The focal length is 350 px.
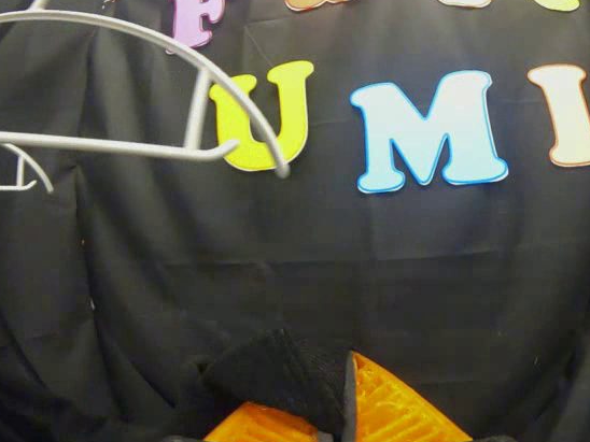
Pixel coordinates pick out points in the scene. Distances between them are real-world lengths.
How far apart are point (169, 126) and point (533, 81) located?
957 mm

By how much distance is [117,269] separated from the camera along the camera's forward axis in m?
0.904

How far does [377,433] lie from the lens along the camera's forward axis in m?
0.078

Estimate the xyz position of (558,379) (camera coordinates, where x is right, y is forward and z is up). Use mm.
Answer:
(732, 676, -537)

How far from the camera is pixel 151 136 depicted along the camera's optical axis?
0.910 metres

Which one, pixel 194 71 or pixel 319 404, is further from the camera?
pixel 194 71

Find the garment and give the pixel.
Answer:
(276, 373)

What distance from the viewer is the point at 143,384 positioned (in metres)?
0.903

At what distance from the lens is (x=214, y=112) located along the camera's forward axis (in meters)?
0.873

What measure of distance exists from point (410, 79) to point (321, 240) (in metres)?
0.477

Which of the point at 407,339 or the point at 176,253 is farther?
the point at 176,253

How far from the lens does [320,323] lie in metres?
0.770

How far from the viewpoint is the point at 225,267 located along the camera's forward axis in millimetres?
830

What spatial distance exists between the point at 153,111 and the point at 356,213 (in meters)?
0.676

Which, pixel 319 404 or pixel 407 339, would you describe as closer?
pixel 319 404

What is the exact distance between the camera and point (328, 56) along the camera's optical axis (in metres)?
0.772

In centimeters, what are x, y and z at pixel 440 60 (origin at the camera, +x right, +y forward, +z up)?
(33.7, 68.4, 43.4)

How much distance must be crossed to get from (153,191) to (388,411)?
2.991ft
